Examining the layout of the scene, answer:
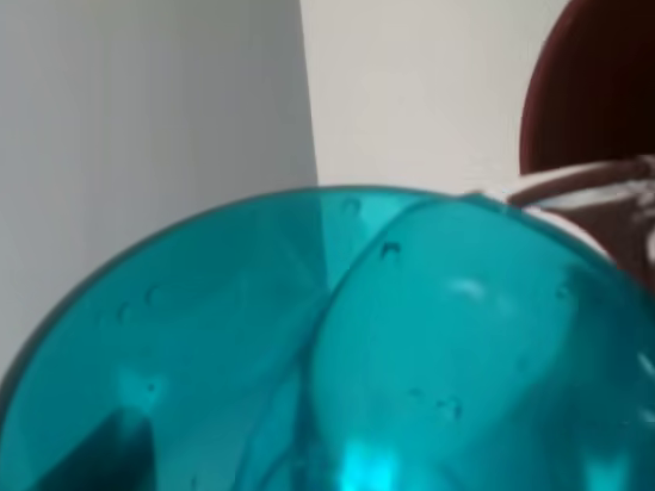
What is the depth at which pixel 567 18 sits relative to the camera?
148 mm

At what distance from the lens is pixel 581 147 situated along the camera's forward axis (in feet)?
0.532

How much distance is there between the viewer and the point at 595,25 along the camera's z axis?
0.149 metres

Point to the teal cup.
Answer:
(323,370)

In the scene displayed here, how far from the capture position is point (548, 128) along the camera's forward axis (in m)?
0.159

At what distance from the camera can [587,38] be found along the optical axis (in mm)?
151
